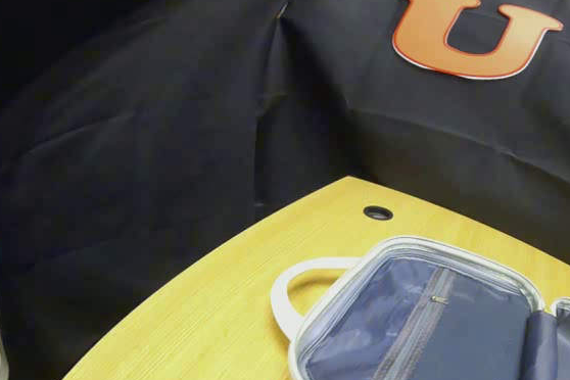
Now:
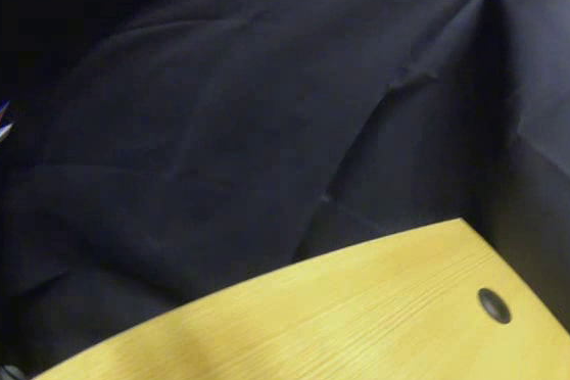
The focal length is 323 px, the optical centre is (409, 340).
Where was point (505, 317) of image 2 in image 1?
[388, 216]
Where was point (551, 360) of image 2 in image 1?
[439, 231]
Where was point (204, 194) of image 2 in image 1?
[178, 230]
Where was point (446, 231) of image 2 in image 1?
[336, 186]
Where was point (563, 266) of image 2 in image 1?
[423, 172]
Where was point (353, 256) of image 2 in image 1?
[276, 217]
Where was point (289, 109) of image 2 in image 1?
[204, 158]
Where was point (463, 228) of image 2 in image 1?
[349, 180]
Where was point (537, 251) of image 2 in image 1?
[402, 171]
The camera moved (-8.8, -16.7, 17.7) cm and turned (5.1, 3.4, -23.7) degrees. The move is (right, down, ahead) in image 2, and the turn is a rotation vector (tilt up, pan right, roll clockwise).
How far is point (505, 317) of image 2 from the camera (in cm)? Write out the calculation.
Match in image 1: (388, 216)
Lens distortion: too large to triangulate
Estimated depth ≈ 37.8 cm
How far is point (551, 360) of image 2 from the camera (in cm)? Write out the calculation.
Match in image 1: (439, 231)
Lens distortion: too large to triangulate
Estimated depth ≈ 39.0 cm
